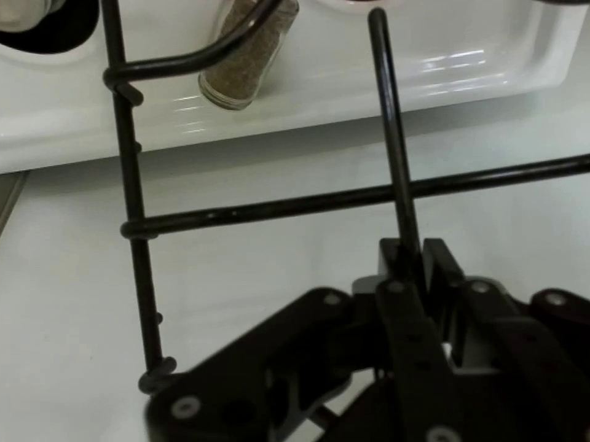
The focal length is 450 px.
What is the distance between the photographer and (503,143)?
369mm

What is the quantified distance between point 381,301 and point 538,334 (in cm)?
3.9

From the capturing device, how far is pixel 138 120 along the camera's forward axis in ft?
1.19

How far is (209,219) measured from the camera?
0.17m

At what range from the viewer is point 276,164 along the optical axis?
0.41 meters

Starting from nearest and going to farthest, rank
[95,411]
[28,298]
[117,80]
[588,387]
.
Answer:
[588,387] < [117,80] < [95,411] < [28,298]

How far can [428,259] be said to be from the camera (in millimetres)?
156

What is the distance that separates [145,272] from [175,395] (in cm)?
11.2

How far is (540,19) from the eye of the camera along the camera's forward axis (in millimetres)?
300

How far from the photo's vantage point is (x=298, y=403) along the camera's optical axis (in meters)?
0.11

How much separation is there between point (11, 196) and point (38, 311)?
15.4 cm

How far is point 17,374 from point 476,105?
1.406ft

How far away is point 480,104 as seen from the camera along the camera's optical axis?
0.39 m

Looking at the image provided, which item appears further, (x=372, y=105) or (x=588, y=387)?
(x=372, y=105)

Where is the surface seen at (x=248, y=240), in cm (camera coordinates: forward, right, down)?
(36.8, -3.7, 1.6)

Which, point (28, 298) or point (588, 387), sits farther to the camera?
point (28, 298)

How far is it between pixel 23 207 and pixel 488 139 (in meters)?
0.43

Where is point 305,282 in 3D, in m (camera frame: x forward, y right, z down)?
(0.334, 0.008, 0.045)

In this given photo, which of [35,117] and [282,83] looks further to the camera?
[35,117]

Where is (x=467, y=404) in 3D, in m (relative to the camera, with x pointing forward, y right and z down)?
(0.083, 0.033, 0.035)

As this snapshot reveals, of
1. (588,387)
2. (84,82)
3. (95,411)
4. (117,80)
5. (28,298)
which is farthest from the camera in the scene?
(28,298)

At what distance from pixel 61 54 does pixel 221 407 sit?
33.0 cm

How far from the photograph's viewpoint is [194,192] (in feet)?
1.36
